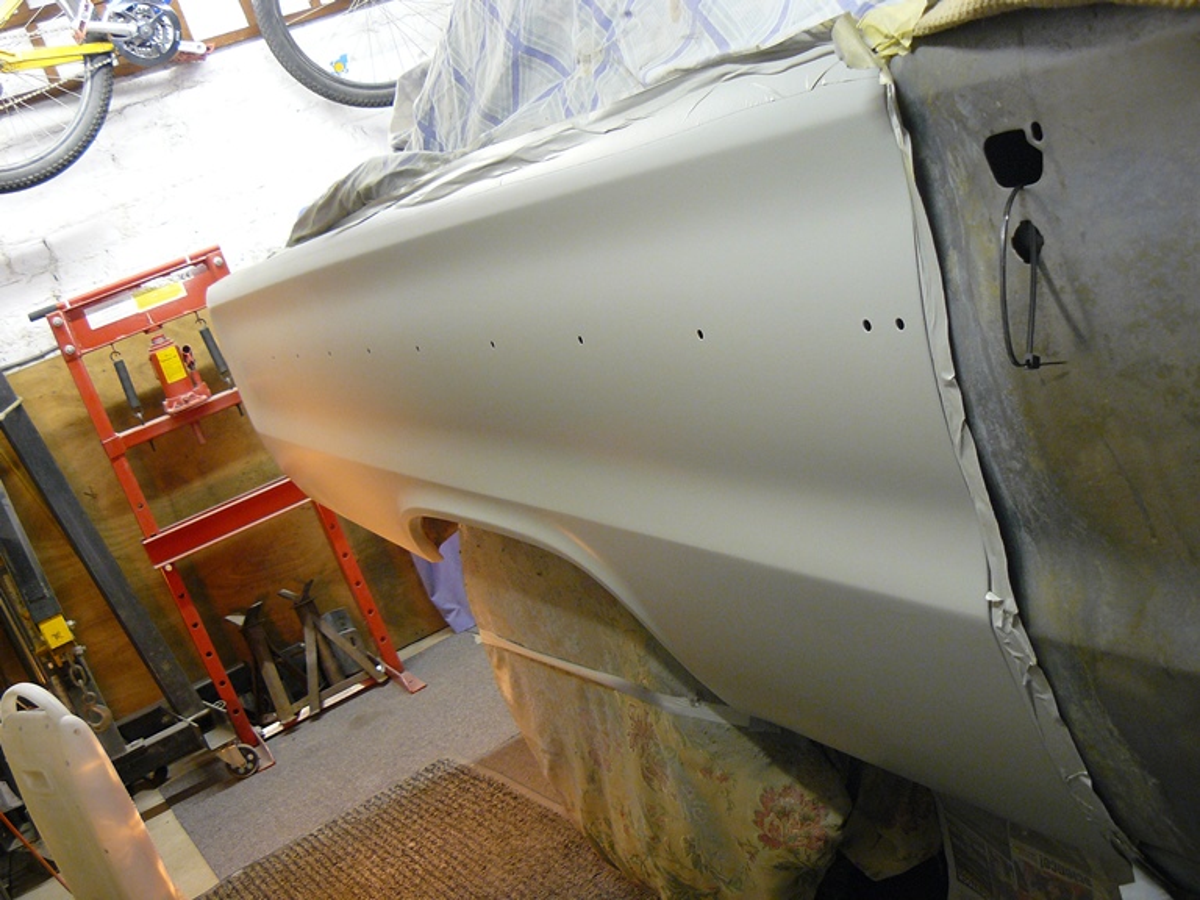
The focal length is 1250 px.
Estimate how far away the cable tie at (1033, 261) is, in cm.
74.6
